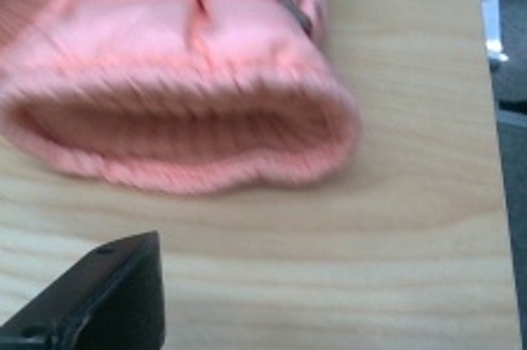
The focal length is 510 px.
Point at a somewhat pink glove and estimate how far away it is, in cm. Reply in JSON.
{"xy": [175, 95], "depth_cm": 12.7}
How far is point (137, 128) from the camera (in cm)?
14.8
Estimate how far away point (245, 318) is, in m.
0.13
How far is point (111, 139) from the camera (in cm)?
15.1
